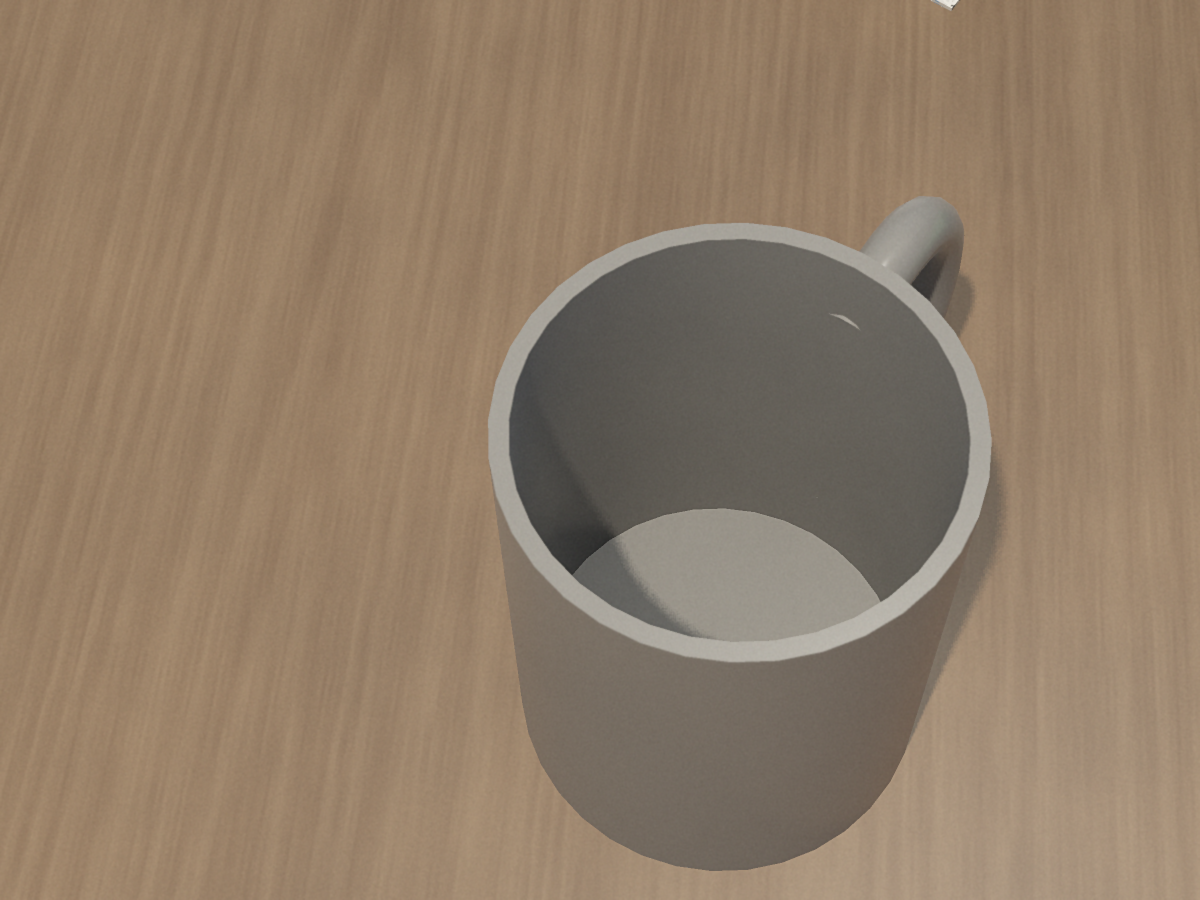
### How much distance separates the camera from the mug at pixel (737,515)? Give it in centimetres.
Roughly 39 cm.

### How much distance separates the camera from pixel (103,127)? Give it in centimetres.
Roughly 45 cm.

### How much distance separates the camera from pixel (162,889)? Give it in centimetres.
Roughly 36 cm.

